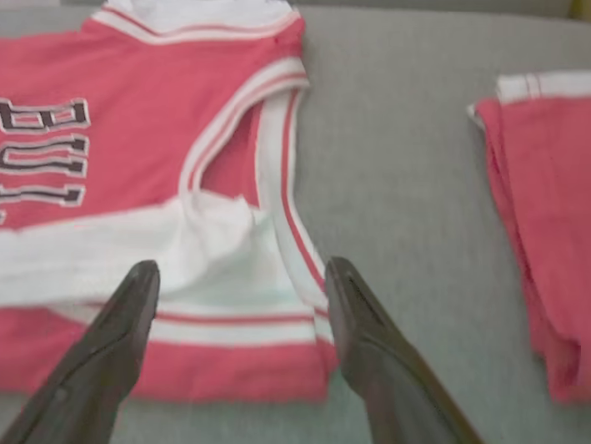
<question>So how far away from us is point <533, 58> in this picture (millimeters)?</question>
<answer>282</answer>
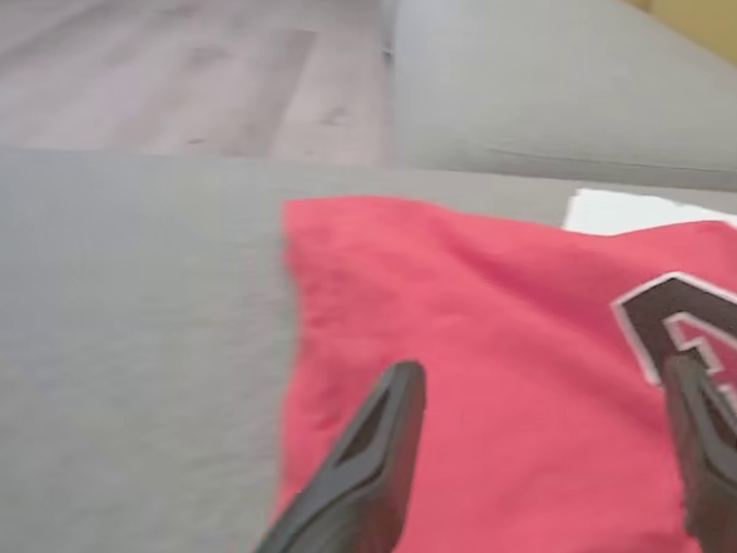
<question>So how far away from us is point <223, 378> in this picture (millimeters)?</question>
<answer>239</answer>
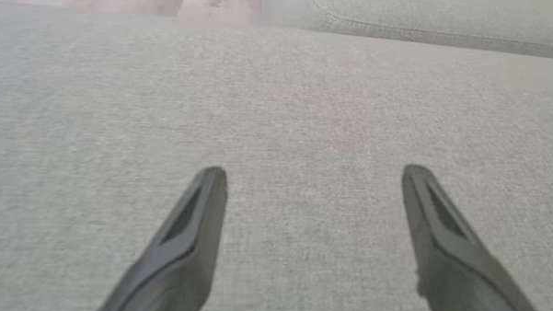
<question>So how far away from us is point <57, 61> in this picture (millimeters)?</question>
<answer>287</answer>
